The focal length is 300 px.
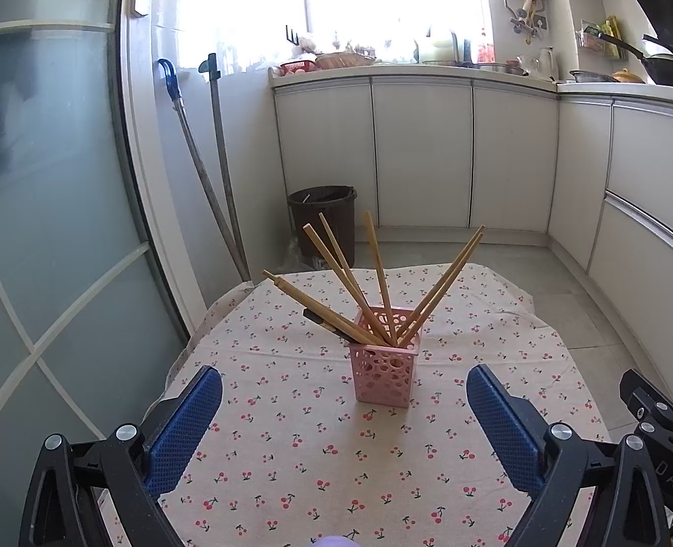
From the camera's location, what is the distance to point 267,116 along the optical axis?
1065 mm

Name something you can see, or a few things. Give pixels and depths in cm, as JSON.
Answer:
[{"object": "dark bin", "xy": [340, 219], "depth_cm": 105.2}, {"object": "pink perforated holder", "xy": [384, 374], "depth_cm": 31.5}, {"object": "cherry-print tablecloth", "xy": [326, 455], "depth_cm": 28.8}]

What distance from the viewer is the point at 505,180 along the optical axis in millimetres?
1091

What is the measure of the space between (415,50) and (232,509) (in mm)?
1931

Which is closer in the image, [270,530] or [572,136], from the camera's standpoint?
[270,530]

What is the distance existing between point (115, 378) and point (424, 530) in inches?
16.63

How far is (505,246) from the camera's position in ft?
4.086

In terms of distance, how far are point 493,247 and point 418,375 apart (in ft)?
3.588

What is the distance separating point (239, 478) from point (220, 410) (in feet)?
0.354

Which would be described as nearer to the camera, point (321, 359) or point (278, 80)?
point (321, 359)

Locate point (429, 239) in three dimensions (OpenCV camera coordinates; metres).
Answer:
(0.413, -0.154, 1.308)

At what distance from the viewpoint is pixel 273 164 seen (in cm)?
115.2

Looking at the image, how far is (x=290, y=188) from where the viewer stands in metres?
1.294

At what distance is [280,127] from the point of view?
3.805ft

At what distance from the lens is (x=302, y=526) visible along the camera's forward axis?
8.46 inches

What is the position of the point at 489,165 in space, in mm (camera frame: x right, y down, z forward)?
(625, -451, 1079)

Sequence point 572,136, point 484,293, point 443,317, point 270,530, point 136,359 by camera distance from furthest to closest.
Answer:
point 572,136 > point 484,293 > point 443,317 > point 136,359 > point 270,530

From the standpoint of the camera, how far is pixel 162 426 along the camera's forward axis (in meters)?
0.069
